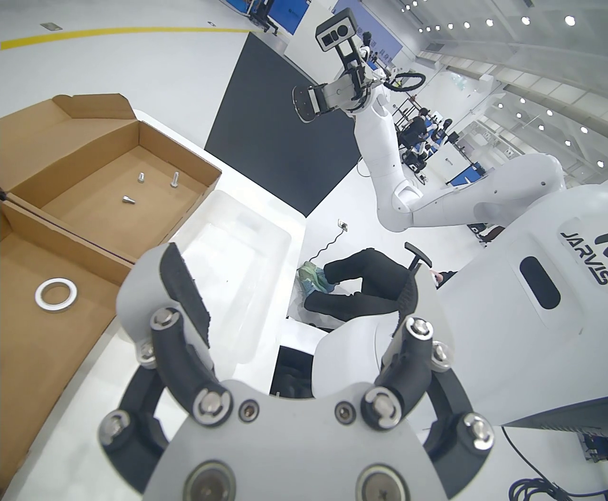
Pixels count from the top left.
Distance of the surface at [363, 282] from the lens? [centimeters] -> Approximately 131.9cm.
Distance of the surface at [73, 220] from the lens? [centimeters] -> Approximately 37.8cm.
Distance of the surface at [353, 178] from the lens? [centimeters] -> Approximately 332.6cm.
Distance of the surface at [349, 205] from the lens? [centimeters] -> Approximately 276.1cm.
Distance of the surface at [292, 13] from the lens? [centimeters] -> Approximately 497.8cm.
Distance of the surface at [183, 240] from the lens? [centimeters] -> Approximately 47.1cm.
